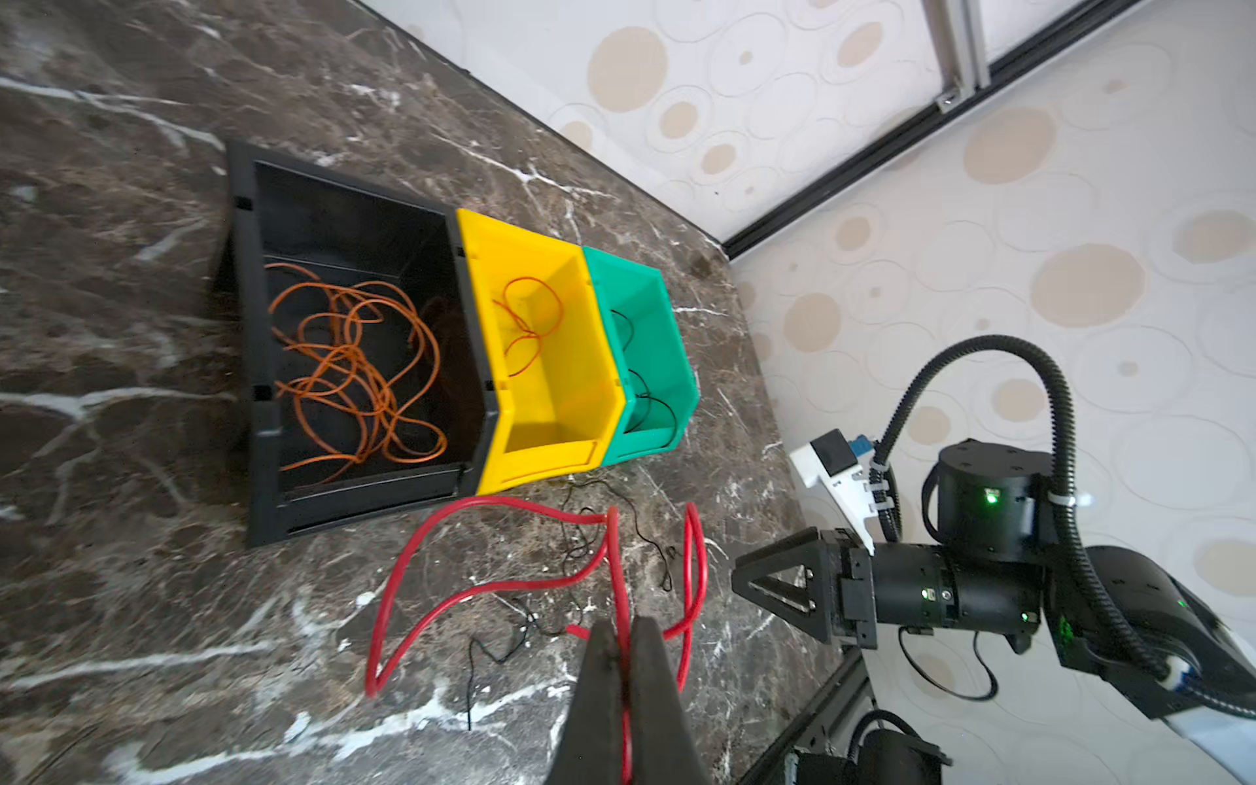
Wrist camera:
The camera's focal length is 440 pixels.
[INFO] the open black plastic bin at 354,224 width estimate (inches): 4.7
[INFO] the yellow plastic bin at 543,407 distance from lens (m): 0.401
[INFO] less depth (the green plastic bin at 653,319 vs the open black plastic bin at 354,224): open black plastic bin
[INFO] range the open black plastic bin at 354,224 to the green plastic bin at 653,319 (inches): 11.3
